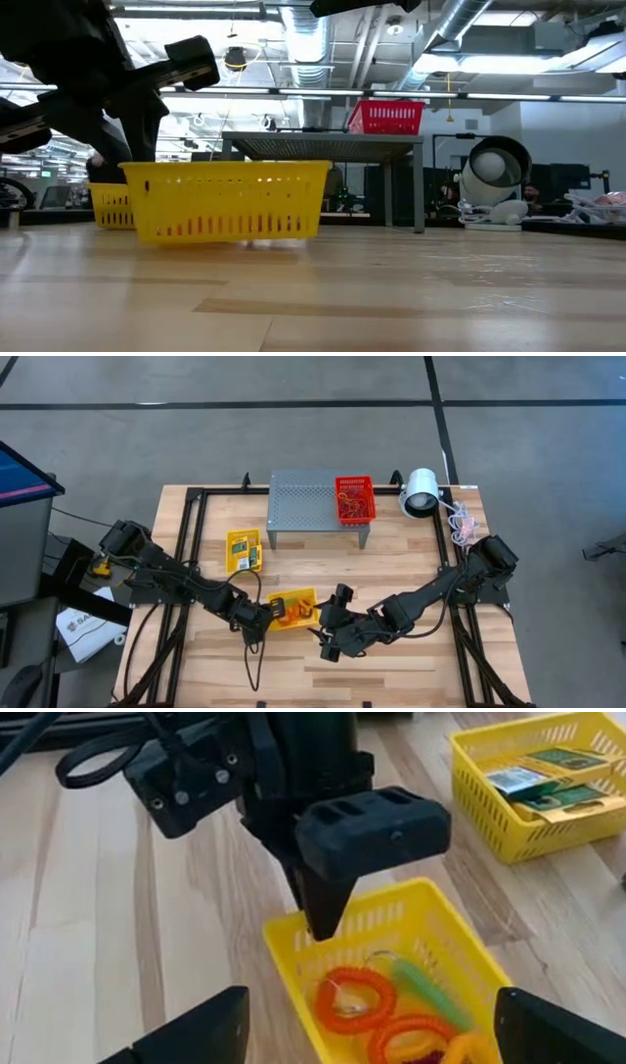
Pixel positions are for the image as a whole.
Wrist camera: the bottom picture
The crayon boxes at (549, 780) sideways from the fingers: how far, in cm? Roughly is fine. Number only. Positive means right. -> +16
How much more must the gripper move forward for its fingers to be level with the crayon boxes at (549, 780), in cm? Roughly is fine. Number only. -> 29
